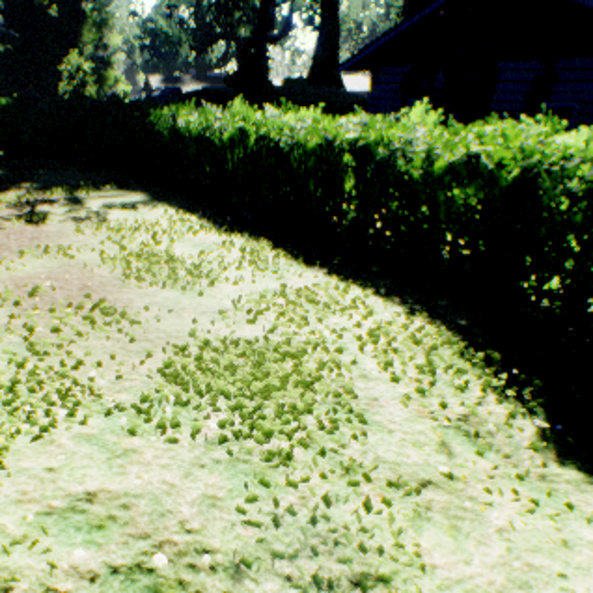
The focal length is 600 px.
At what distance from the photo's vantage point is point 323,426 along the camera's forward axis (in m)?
5.49

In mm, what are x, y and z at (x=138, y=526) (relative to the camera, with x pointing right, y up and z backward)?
(-1151, -1686, -4043)

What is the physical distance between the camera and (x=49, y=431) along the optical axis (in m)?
4.90

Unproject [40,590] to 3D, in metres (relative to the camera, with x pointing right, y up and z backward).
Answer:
(-1.65, -1.89, -3.43)

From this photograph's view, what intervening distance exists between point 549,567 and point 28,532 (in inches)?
164

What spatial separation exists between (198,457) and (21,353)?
2.91 metres

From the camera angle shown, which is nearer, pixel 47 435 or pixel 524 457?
pixel 47 435

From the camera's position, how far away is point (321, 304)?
894cm

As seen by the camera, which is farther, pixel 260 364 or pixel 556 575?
pixel 260 364

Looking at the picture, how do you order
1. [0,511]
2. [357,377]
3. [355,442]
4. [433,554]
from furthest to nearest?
[357,377], [355,442], [433,554], [0,511]

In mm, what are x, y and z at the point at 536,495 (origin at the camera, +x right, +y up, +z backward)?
(2281, -1935, -5736)

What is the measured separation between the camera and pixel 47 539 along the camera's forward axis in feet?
12.4

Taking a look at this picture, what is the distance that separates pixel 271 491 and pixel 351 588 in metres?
0.93

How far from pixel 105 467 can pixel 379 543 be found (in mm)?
2302

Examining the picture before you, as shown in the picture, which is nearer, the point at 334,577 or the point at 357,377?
the point at 334,577

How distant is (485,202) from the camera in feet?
32.0

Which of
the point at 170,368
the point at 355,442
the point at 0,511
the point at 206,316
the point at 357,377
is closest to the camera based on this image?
the point at 0,511

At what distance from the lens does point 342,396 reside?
6.05m

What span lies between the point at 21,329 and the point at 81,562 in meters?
4.32

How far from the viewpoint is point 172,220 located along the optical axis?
14.4m

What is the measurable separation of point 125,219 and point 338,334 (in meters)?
8.29

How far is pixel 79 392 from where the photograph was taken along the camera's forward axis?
569cm

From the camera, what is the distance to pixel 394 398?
21.4ft
